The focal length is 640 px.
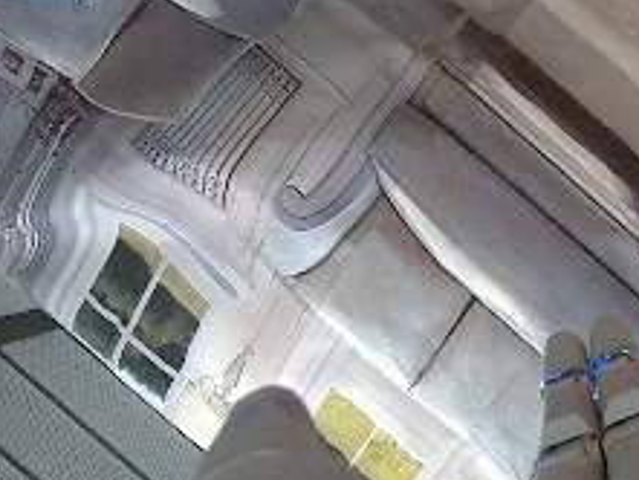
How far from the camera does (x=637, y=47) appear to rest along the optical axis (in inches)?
27.59

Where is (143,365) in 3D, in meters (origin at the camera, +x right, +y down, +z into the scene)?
(-0.231, 0.170, 1.025)

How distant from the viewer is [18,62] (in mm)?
1062

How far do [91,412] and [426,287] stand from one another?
4.670ft

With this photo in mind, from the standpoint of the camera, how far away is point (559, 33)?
0.73 m

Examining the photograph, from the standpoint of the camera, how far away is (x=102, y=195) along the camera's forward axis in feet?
3.20

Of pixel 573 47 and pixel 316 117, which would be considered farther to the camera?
pixel 316 117

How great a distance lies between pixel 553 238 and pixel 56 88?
70.0 cm

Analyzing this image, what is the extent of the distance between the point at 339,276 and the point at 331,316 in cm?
4.9

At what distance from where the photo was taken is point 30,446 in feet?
5.84

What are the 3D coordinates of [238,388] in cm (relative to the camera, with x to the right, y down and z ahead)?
(-10.1, 18.7, 93.2)

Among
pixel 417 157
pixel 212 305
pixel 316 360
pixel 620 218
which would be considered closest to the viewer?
pixel 620 218

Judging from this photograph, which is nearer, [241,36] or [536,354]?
[536,354]

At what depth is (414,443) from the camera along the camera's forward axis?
31.81 inches

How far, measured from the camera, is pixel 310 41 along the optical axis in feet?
2.86

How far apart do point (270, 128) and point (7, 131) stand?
1.343 ft

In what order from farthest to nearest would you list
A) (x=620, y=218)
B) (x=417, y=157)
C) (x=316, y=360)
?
(x=316, y=360), (x=417, y=157), (x=620, y=218)

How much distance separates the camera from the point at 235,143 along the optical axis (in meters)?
0.87

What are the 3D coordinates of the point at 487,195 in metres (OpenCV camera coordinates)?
(0.192, -0.051, 0.741)

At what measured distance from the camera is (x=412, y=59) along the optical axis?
2.620 ft

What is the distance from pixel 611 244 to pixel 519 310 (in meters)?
0.13

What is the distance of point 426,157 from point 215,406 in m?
0.45

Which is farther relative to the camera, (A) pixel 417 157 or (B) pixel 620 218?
(A) pixel 417 157
